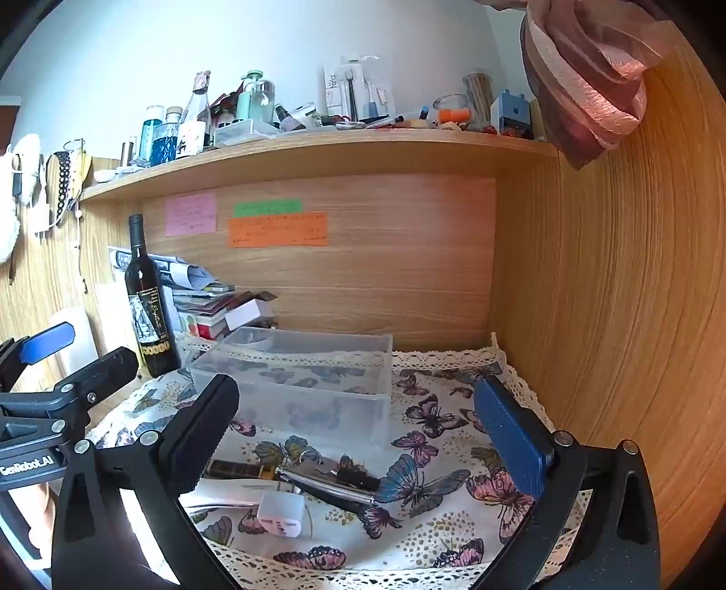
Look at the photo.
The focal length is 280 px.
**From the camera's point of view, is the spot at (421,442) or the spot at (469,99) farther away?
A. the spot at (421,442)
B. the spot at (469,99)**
B

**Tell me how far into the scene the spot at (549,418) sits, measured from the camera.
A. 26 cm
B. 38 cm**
A

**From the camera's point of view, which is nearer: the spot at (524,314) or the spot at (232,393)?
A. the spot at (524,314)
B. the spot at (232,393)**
B

